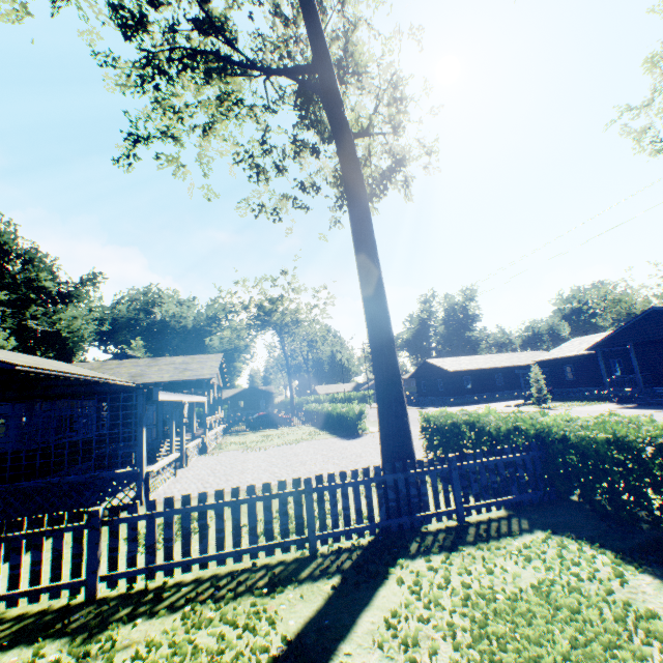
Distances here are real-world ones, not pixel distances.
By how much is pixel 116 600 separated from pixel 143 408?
6493 millimetres

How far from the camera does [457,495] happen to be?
263 inches

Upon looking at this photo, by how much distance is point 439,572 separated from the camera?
4957 mm

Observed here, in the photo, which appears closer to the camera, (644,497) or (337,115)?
(644,497)

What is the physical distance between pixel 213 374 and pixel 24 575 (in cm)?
1479

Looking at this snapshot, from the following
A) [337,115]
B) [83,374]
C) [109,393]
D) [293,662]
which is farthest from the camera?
[83,374]

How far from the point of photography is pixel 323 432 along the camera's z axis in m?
25.6

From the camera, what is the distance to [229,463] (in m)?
15.9

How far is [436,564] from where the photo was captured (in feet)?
17.0

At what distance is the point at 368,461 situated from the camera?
525 inches

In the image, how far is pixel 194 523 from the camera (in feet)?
26.5

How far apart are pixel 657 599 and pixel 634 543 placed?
62.9 inches

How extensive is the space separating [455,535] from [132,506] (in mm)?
5727

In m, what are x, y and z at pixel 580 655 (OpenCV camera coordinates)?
(2.46, 3.20, 3.27)

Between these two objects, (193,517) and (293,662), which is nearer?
(293,662)

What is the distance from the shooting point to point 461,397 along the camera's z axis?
44.7m

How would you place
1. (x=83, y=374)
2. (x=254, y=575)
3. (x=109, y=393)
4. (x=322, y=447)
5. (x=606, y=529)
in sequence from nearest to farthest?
1. (x=254, y=575)
2. (x=606, y=529)
3. (x=109, y=393)
4. (x=83, y=374)
5. (x=322, y=447)

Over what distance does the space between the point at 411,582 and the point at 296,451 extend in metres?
13.6

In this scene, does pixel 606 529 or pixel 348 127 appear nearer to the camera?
pixel 606 529

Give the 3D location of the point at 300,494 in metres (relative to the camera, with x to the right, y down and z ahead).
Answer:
(-0.56, 3.01, 6.12)

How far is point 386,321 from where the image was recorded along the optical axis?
24.9ft

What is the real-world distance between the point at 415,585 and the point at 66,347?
5722 cm

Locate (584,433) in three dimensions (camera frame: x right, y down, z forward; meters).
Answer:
(4.80, 1.93, 6.28)
